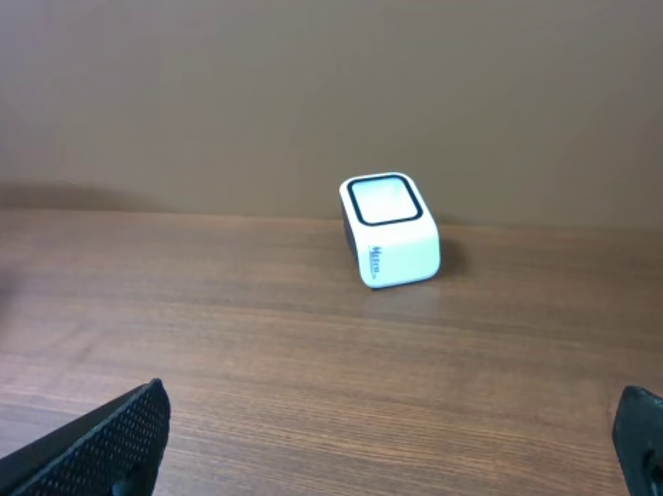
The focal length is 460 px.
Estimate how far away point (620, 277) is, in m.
0.49
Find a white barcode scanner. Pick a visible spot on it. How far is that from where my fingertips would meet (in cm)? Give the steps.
Where the fingertips would meet: pixel (390, 408), depth ≈ 9.5 cm
White barcode scanner: pixel (391, 230), depth ≈ 48.2 cm
Forward = object depth − fingertip depth = 48.2 − 9.5 = 38.7 cm
Right of the fingertips ≈ 0.0 cm
Down from the fingertips ≈ -4.3 cm
Distance = √(forward² + right² + down²) = √(38.7² + 0.0² + (-4.3)²) = 38.9 cm
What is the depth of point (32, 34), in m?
0.64
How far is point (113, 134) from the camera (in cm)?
68.4
